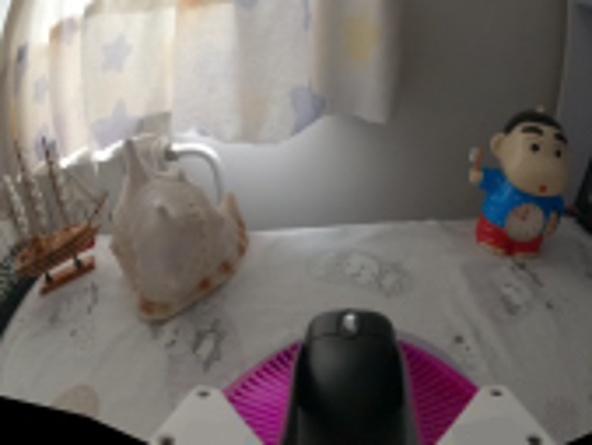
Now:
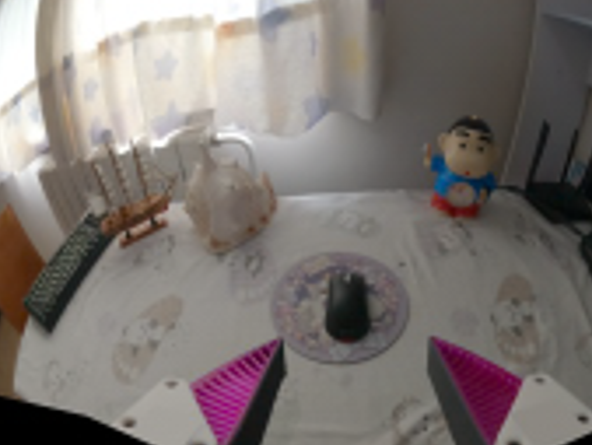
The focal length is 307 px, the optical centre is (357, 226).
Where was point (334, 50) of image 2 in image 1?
[333, 30]
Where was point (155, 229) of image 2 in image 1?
[80, 273]
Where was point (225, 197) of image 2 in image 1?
[155, 230]
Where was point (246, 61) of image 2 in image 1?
[214, 38]
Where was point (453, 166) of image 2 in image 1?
[518, 180]
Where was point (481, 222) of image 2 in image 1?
[545, 260]
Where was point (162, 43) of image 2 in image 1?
[116, 25]
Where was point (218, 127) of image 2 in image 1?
[175, 135]
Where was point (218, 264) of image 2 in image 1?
[152, 341]
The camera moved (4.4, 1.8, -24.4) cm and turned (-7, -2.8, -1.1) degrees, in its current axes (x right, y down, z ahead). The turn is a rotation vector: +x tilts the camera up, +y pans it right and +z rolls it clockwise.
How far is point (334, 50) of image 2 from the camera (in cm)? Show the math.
Same point in image 1: (333, 30)
Lens distortion: too large to triangulate
Depth ≈ 69.3 cm
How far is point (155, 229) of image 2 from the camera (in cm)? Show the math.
Same point in image 1: (80, 273)
Lens distortion: too large to triangulate
Depth ≈ 58.9 cm
